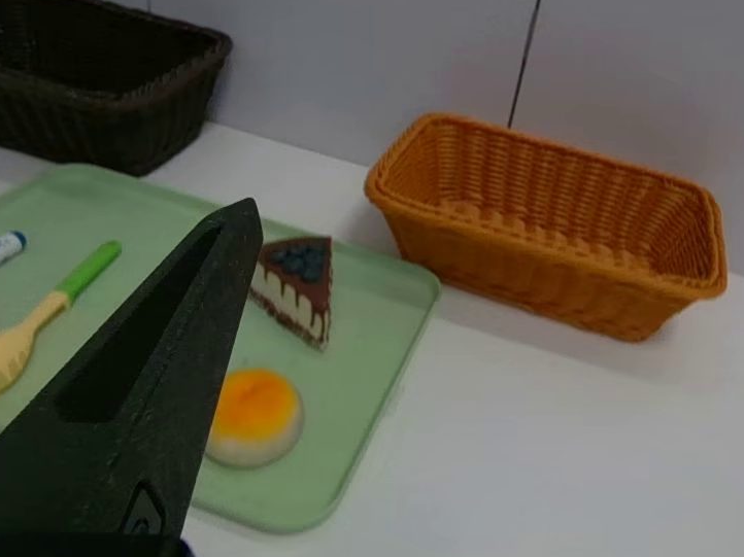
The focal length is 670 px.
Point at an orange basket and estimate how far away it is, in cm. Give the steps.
Location: (586, 273)
Endpoints: (368, 178), (726, 280)
Size in pixels = √((726 − 368)² + (280 − 178)²) = 372 px
Actual size ≈ 28.5 cm
Distance = focal length × actual size ÷ size in pixels = 670 × 28.5 ÷ 372 = 51.3 cm
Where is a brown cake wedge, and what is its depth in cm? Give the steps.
Location: (293, 268)
Endpoints: (289, 329), (293, 239)
Size in pixels = √((293 − 289)² + (329 − 239)²) = 90 px
Actual size ≈ 6.8 cm
Distance = focal length × actual size ÷ size in pixels = 670 × 6.8 ÷ 90 = 50.6 cm
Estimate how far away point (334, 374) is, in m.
0.472
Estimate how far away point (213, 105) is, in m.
0.741
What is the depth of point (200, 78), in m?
0.637
